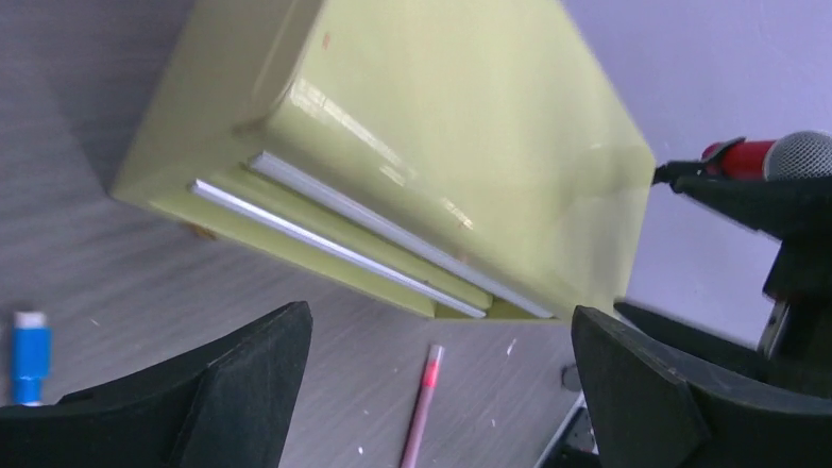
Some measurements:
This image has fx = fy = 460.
- end effector lateral offset to the blue pen located at (32,332): left: 19.1 cm
- distance, fingertips to the pink pen located at (429,377): 29.1 cm
- the blue pen located at (32,332) ahead of fingertips along the gripper's axis: 2.8 cm
